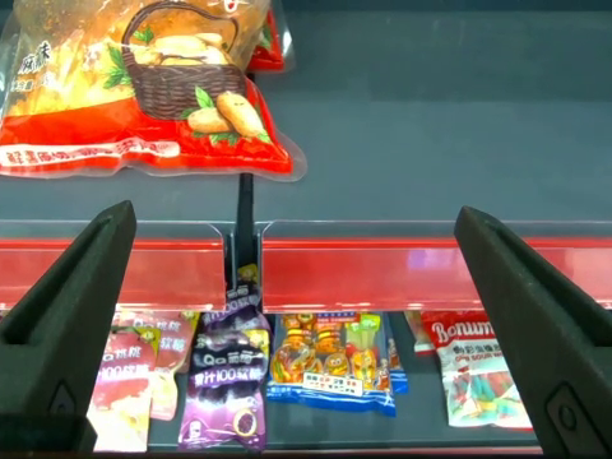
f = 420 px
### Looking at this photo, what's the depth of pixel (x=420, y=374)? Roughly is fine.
59cm.

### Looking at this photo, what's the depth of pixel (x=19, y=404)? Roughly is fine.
6cm.

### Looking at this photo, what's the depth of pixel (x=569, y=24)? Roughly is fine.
42cm.

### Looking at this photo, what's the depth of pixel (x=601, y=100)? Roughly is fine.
33cm.

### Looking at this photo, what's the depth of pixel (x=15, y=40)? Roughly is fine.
26cm.

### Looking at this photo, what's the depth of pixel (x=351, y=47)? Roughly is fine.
37cm.

